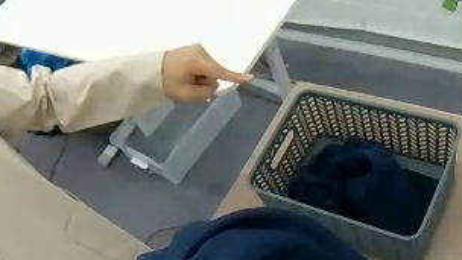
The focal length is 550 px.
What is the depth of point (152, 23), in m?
1.469
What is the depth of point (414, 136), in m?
0.898
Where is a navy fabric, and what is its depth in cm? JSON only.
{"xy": [353, 180], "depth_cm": 84.7}
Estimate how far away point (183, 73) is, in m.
0.895
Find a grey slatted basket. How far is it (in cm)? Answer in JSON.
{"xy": [318, 119], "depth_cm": 100.9}
